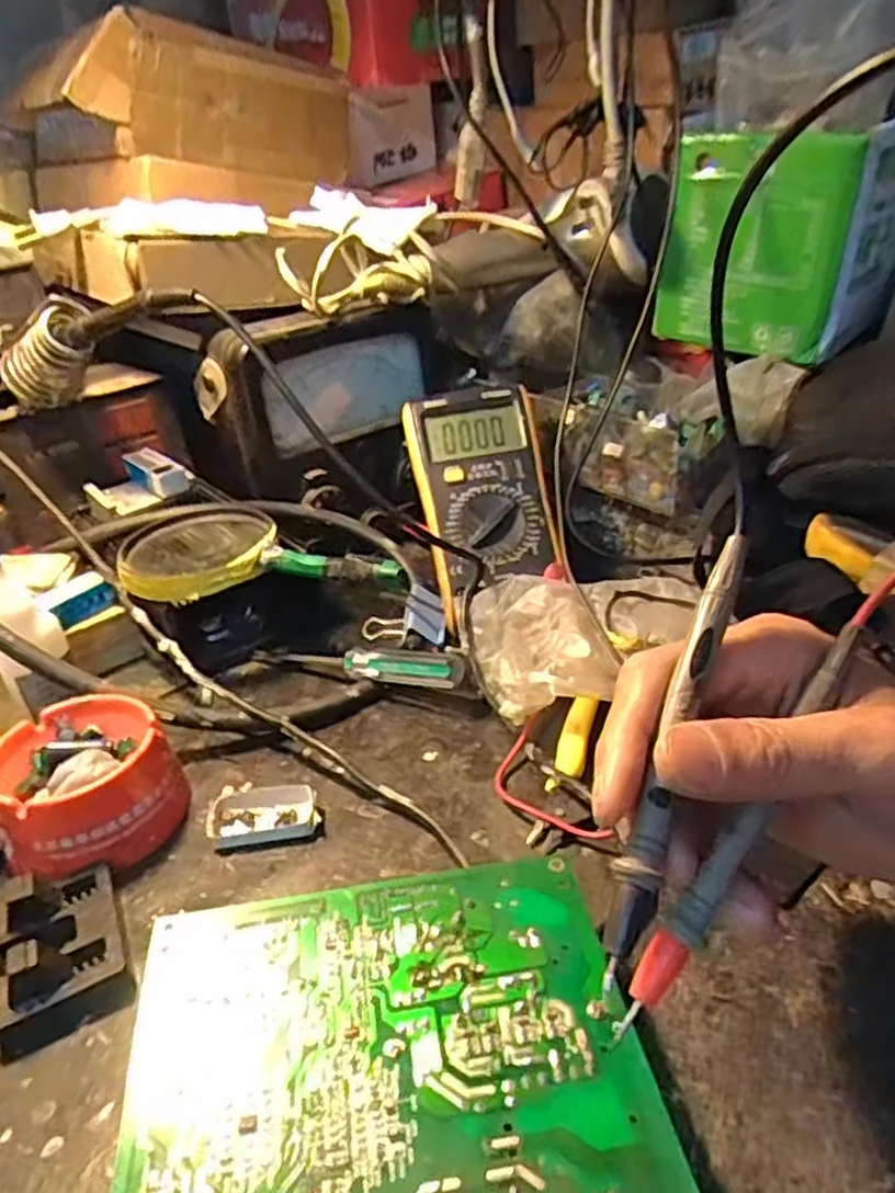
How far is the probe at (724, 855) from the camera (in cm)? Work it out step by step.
Endpoints: (863, 629), (613, 1036)
Physical size: about 13.7 cm
Apparent size = sqrt((863 - 613)^2 + (1036 - 629)^2) = 478 px
Focal length: about 790 px
Distance from the camera = focal length * physical size / apparent size = 790 * 13.7 / 478 = 22.6 cm
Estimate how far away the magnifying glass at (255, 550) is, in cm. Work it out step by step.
Endpoints: (119, 584), (388, 561)
Physical size: about 16.7 cm
Apparent size = sqrt((388 - 119)^2 + (584 - 561)^2) = 270 px
Distance from the camera = focal length * physical size / apparent size = 790 * 16.7 / 270 = 48.9 cm
